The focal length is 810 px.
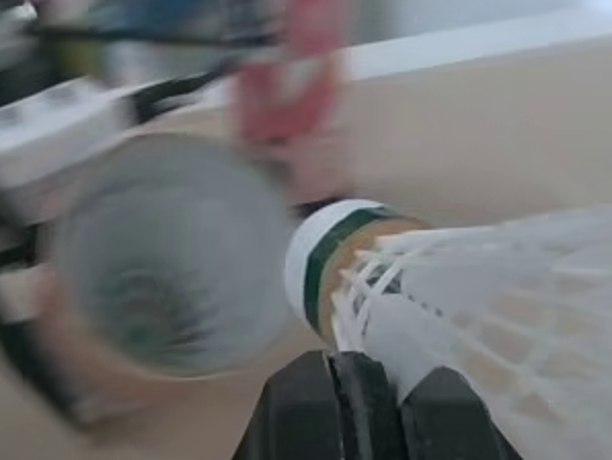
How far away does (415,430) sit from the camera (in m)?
0.07

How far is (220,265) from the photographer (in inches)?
9.91

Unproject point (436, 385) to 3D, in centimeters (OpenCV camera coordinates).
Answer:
(1.3, 1.5, 7.8)

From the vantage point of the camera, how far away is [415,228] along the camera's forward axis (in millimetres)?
123

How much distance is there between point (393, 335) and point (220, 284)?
0.501ft

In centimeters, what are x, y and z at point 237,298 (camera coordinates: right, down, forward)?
(-2.1, 2.1, 24.8)

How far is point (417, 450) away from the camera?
2.69 inches

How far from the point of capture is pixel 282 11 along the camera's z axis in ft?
1.47

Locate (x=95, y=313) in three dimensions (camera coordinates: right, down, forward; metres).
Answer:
(-0.063, 0.025, 0.238)

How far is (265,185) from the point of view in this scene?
0.25m

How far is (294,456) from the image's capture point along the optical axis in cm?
6.7

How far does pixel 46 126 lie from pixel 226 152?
0.07 m

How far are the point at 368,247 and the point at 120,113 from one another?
0.19m

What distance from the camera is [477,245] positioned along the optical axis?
0.11 m

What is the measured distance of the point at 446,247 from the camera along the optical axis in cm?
11.2
